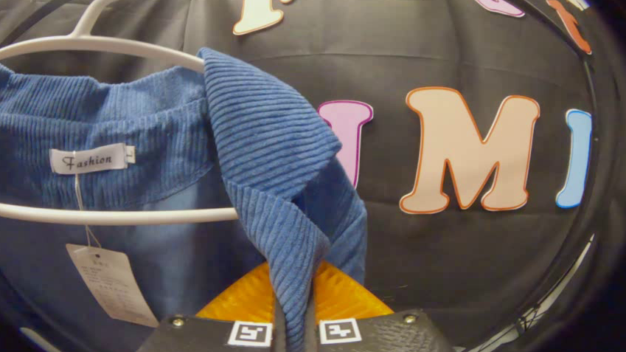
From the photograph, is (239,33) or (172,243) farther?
(239,33)

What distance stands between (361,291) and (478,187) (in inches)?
18.99

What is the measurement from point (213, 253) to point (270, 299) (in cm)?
5.3

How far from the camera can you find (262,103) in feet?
0.376

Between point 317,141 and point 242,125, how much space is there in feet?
0.138

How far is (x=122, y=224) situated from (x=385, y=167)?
48.0 centimetres

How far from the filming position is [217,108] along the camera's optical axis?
0.107 meters

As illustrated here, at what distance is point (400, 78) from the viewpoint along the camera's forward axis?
452 millimetres

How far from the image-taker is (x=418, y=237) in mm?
495

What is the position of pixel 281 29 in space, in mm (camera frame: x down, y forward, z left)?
(-447, 518, 77)

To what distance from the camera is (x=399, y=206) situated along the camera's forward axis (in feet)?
1.633

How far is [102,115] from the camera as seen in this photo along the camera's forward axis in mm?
90

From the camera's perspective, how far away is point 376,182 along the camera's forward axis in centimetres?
50.5

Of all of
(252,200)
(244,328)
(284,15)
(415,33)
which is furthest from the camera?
(284,15)

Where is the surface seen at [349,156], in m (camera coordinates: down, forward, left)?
(-0.047, 0.512, -0.080)

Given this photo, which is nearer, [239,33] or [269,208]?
[269,208]

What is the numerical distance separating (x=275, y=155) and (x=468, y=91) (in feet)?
1.663

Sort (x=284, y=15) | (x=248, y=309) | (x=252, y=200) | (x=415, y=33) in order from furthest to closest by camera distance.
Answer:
(x=284, y=15) > (x=415, y=33) > (x=252, y=200) > (x=248, y=309)

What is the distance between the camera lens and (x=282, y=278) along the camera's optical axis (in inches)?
4.01

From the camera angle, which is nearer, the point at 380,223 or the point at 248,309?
the point at 248,309

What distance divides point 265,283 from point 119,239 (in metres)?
0.088

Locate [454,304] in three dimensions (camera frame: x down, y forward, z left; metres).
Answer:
(0.420, 0.484, -0.411)

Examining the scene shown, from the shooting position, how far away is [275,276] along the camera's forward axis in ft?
0.336
